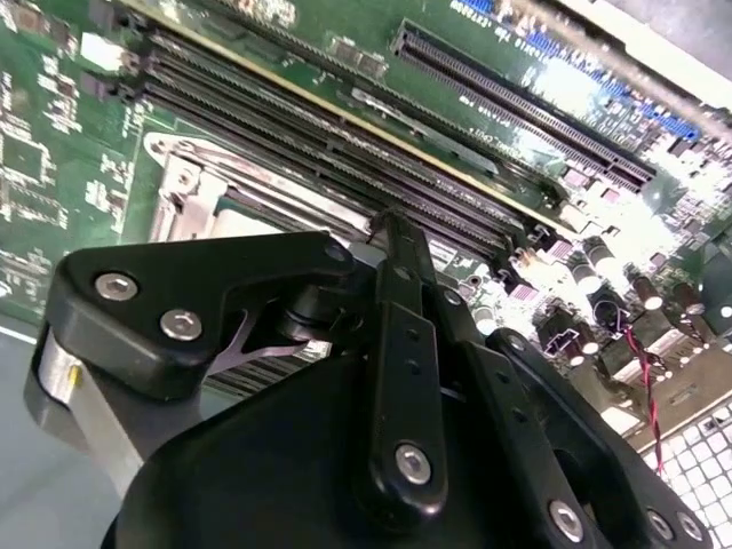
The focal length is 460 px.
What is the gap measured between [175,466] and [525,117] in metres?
0.128

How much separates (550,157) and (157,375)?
0.133 meters

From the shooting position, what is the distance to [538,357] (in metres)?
0.122

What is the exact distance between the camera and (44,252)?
190 mm

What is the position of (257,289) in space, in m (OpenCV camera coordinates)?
(-0.022, 0.004, 0.095)

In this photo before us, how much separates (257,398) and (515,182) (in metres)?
0.112

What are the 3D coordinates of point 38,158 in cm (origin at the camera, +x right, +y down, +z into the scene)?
(-12.0, -4.1, 16.5)

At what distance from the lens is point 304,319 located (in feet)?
0.364

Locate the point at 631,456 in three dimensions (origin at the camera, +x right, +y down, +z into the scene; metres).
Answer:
(0.057, 0.040, 0.095)

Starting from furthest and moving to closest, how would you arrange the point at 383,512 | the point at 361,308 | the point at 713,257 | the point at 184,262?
the point at 713,257 → the point at 361,308 → the point at 184,262 → the point at 383,512

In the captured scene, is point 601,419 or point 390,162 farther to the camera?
point 390,162

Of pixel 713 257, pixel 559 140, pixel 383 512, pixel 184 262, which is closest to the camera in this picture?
pixel 383 512

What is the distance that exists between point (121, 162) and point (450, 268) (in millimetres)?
128

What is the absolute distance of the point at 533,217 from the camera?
154mm

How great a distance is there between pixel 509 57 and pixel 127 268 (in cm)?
11.8

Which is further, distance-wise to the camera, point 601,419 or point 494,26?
point 494,26

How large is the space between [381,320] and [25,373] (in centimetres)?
19.2

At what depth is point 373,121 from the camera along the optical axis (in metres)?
0.142

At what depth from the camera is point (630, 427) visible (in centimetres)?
18.0

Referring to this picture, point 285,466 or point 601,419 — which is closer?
point 285,466

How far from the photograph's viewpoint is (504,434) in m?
0.079

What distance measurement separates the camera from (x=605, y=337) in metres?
0.188

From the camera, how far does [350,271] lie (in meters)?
0.113
